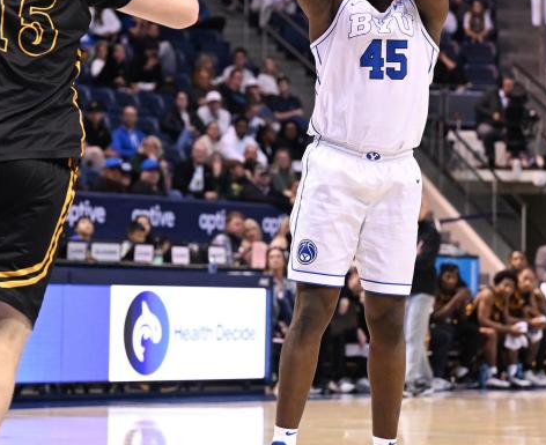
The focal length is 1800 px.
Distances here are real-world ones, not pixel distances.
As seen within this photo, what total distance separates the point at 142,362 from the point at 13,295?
11135 millimetres

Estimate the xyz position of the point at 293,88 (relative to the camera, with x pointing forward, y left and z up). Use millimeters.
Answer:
(25739, -290, 1917)

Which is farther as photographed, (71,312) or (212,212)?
(212,212)

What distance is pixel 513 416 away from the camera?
49.6 ft

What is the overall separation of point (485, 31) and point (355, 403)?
11.3 m

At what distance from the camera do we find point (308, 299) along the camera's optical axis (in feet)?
23.9

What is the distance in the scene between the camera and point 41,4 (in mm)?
5457

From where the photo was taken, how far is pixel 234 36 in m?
26.3

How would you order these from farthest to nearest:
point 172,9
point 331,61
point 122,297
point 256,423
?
point 122,297
point 256,423
point 331,61
point 172,9

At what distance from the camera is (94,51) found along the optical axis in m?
22.6

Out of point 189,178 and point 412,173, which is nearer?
point 412,173

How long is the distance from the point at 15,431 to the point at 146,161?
8.01 m

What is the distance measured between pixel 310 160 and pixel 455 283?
12755mm

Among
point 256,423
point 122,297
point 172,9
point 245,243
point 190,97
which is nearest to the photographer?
point 172,9

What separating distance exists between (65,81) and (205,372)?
11.7m

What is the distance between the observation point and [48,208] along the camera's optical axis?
17.8 feet

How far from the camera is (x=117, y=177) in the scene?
1946 cm

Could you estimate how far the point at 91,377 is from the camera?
1603cm

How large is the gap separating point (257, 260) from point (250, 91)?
5.19 metres

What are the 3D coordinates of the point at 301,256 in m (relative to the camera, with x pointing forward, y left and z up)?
(7.22, -0.11, -0.13)

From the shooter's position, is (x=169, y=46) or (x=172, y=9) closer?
(x=172, y=9)

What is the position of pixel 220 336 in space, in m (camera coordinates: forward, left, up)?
(17.25, 0.50, -1.09)

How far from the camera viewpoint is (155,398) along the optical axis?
16710mm
